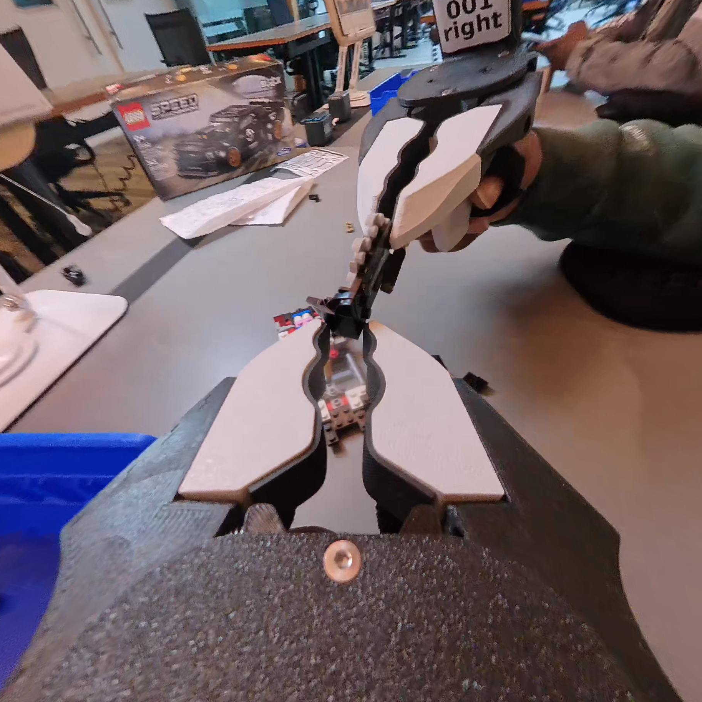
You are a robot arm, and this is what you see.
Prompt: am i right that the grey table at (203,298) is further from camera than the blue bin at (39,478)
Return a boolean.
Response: true

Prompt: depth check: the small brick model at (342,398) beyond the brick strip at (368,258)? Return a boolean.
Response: true

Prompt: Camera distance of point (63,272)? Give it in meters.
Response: Close to 0.380 meters.

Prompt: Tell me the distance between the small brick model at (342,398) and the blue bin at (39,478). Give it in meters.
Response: That's roughly 0.159 meters.

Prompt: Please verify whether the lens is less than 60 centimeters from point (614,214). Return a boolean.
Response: true

